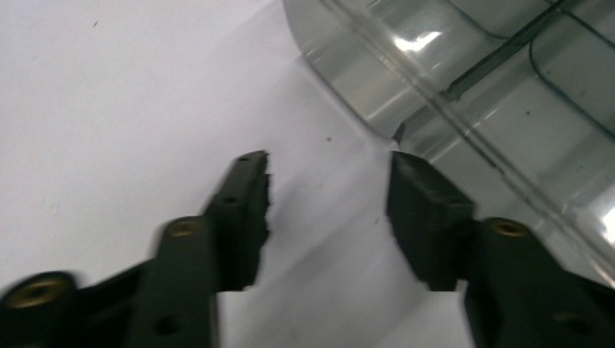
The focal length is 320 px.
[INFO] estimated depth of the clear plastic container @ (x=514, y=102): 0.12 meters.
